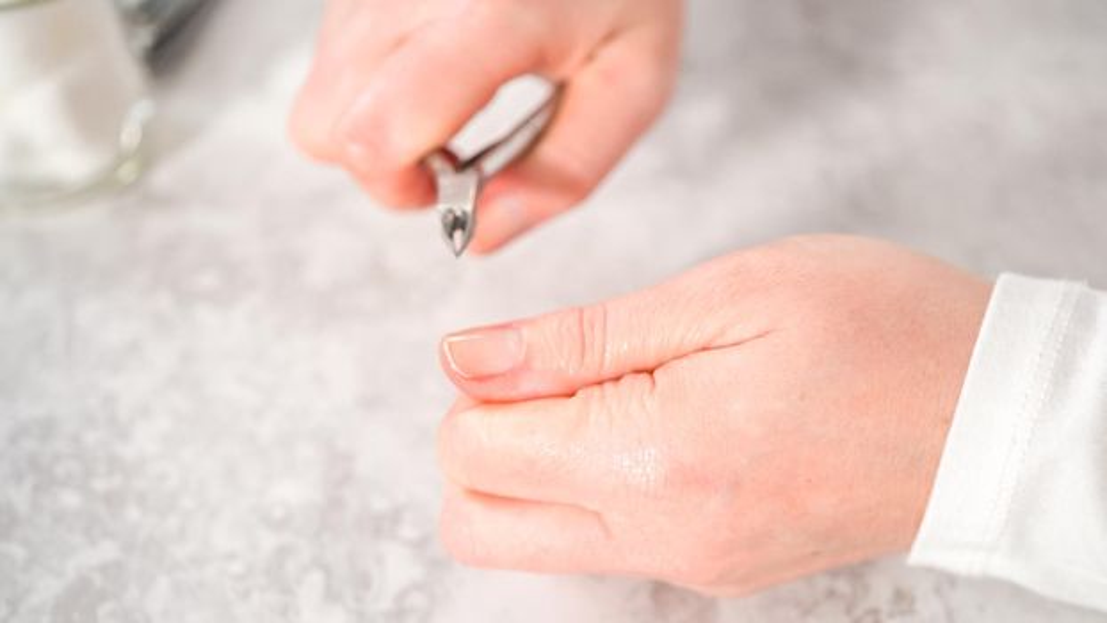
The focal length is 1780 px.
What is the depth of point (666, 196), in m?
0.363
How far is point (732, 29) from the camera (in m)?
0.407
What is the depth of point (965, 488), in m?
0.269
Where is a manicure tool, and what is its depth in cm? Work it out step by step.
Pixel: (479, 173)
Opposite edges: (440, 219), (557, 88)
Size in pixels = sqrt((557 - 440)^2 + (219 - 88)^2) = 176 px
Real size: about 3.2 cm
Depth = focal length * real size / size in pixels = 1780 * 3.2 / 176 = 32.4 cm
